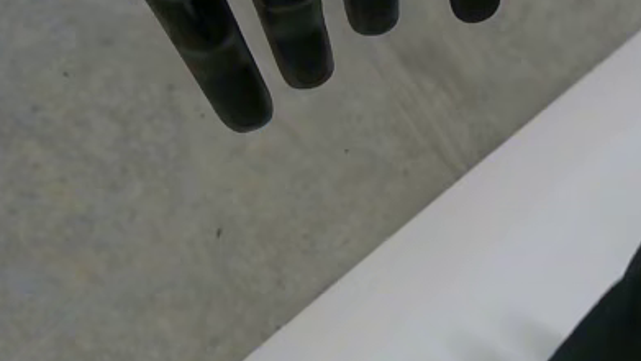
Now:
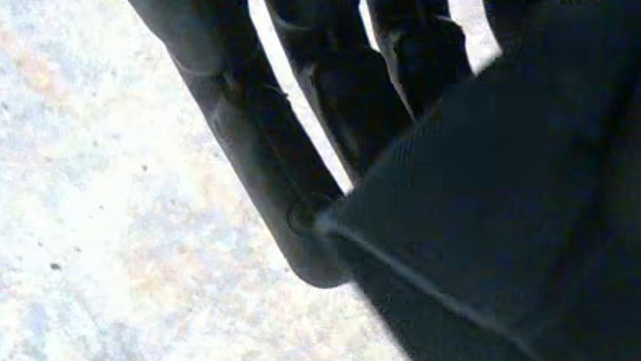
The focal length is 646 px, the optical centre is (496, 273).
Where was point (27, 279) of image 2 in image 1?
out of view
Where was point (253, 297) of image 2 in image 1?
out of view
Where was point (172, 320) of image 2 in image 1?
out of view
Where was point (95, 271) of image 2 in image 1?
out of view
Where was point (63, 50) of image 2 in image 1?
out of view
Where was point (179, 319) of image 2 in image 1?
out of view
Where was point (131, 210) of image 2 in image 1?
out of view
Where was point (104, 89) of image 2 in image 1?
out of view
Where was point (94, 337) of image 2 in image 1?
out of view
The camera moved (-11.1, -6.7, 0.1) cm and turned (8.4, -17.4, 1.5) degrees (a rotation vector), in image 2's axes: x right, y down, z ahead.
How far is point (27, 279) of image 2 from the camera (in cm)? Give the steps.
In image 1: out of view, so can't triangulate
Depth ≈ 51.6 cm
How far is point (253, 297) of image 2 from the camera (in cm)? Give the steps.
In image 1: out of view, so can't triangulate
Depth ≈ 54.3 cm
